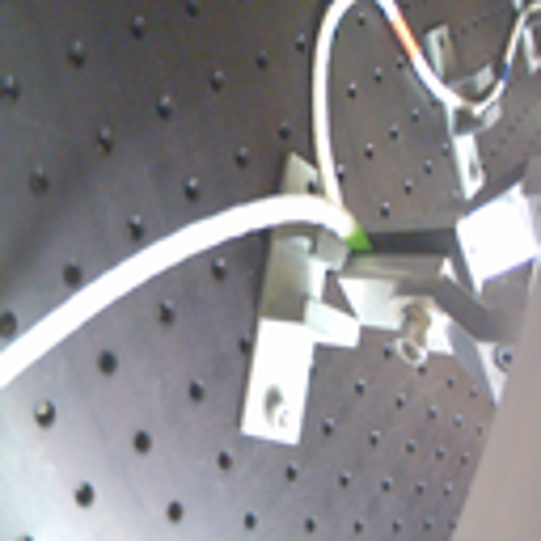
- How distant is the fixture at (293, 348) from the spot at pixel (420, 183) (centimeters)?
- approx. 11.9cm
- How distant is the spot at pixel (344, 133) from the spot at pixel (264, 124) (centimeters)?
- approx. 4.9cm
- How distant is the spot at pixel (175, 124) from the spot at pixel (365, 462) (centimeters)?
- approx. 15.2cm
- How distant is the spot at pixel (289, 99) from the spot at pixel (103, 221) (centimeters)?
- approx. 9.2cm
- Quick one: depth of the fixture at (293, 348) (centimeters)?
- approx. 18.2cm
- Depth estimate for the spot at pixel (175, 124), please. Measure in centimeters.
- approx. 15.6cm
